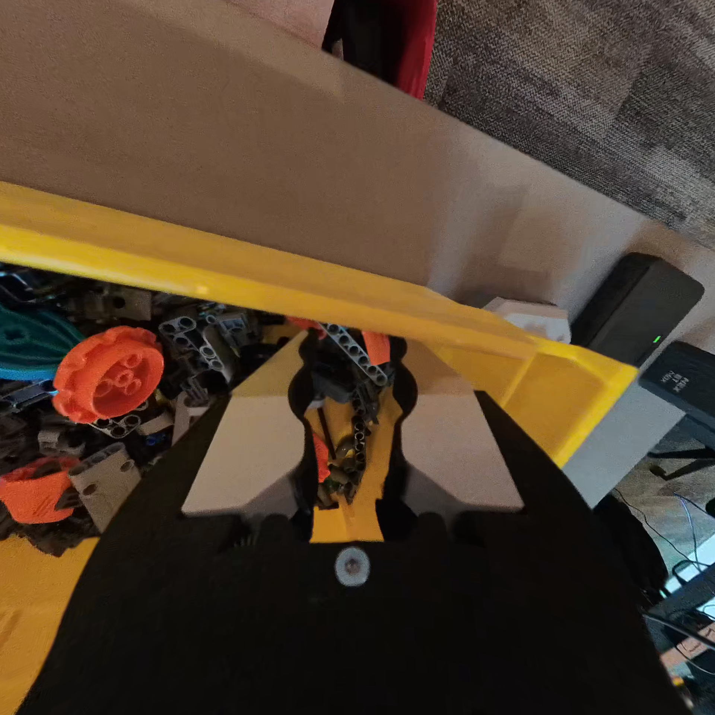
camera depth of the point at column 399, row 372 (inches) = 4.3
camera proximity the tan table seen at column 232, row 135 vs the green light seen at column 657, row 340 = tan table
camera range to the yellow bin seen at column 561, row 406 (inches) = 3.7
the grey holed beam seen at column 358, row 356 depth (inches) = 6.1
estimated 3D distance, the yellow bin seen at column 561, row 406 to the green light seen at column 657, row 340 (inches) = 6.8
